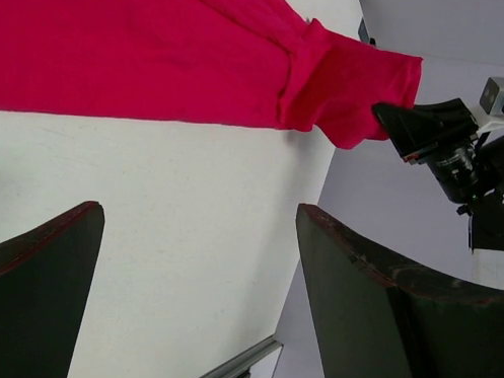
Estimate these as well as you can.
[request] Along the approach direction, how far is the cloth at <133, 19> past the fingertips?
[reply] about 18.5 cm
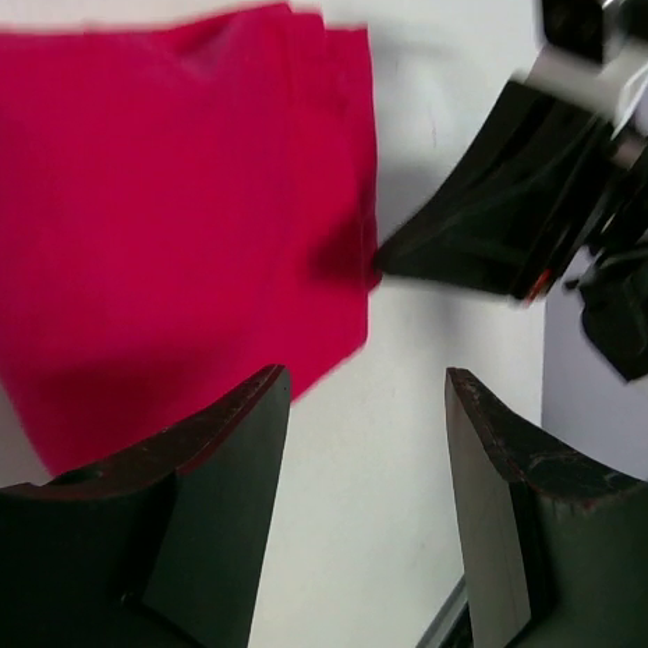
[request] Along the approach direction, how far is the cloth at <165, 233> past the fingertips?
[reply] about 6.9 cm
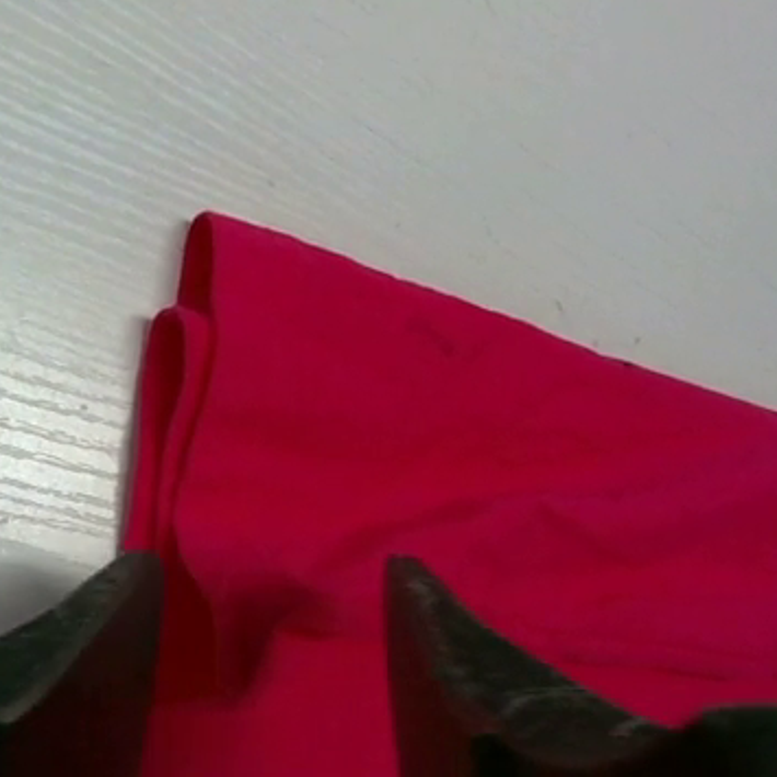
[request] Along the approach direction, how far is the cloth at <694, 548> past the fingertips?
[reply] about 7.5 cm
